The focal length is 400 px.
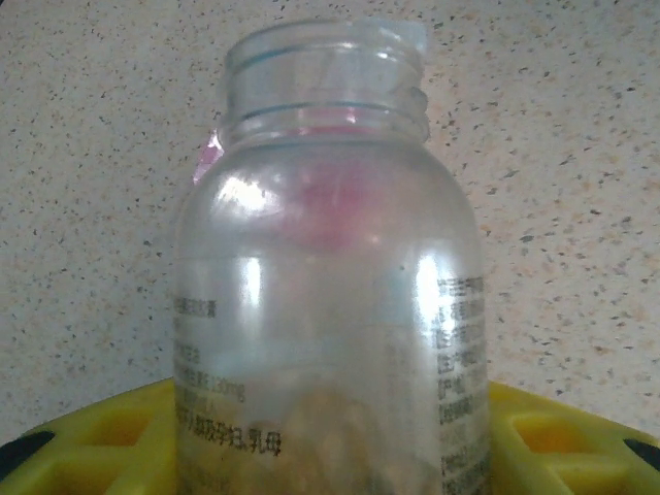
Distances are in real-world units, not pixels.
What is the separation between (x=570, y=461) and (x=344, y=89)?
0.208ft

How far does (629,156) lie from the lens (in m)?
0.17

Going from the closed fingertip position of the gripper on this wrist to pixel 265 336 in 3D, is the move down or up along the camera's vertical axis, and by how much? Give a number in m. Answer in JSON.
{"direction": "up", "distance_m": 0.023}

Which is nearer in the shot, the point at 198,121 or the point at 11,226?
the point at 198,121

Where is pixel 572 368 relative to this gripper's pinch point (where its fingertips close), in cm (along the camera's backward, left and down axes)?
(-6.4, -9.5, 1.4)

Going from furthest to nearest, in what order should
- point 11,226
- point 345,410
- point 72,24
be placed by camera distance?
point 72,24, point 11,226, point 345,410

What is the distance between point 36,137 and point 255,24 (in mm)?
176

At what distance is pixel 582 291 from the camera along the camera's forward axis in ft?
0.54

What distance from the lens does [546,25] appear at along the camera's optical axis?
0.20 meters

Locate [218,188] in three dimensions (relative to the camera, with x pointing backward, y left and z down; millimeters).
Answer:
(-59, 17, -9)

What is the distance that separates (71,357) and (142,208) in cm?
9.4

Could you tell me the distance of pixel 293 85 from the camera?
2.39 inches

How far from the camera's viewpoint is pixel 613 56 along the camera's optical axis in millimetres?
182

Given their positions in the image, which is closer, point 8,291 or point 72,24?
point 8,291

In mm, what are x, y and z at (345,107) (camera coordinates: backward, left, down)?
(-60, -2, -21)

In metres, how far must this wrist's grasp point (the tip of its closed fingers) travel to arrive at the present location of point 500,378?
0.10

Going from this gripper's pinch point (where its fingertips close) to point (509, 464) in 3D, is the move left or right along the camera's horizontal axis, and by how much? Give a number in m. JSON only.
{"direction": "right", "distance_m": 0.024}

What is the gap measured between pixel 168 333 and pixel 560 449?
0.632ft

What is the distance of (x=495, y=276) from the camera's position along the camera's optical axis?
0.571 ft

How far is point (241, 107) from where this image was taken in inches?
2.51

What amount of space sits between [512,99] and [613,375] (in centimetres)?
12.8

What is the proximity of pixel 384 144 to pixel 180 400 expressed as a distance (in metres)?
0.05

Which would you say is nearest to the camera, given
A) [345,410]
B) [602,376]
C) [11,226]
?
[345,410]

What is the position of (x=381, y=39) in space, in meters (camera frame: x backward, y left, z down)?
(-0.063, -0.008, -0.033)

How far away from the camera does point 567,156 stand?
0.582 feet

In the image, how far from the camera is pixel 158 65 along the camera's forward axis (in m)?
0.27

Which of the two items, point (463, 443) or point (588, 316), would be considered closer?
point (463, 443)
